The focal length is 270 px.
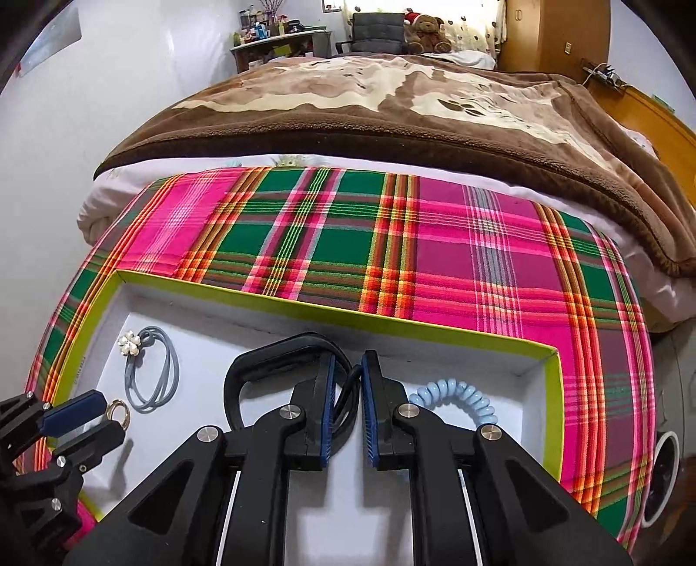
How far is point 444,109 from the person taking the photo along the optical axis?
0.508 meters

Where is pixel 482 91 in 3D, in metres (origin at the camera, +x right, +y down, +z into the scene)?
(0.501, -0.737, 0.678)

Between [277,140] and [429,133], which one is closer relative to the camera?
[429,133]

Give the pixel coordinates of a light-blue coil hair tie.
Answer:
[457, 394]

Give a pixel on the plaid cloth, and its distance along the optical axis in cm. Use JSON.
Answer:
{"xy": [435, 243], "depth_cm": 17.4}

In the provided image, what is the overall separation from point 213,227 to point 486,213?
22.4 cm

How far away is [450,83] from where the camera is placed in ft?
2.345

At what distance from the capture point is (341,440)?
0.359 feet

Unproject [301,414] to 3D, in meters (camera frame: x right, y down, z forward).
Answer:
(-0.013, 0.037, 0.075)

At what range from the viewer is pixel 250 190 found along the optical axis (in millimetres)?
223

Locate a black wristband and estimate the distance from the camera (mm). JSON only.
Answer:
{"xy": [279, 353], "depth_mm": 120}

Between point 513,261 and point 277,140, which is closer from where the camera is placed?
point 513,261

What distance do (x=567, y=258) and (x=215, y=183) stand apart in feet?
1.088

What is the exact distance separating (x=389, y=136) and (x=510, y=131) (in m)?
0.335

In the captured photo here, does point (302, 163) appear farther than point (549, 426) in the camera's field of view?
Yes

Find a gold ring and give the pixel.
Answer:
[118,409]

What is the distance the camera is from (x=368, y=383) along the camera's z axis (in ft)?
0.316

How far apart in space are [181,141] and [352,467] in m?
0.552

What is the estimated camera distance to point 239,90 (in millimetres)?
588

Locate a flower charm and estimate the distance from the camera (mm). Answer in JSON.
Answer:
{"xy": [150, 375], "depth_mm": 129}

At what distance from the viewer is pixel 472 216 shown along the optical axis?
0.185m

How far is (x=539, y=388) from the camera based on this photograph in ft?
0.325
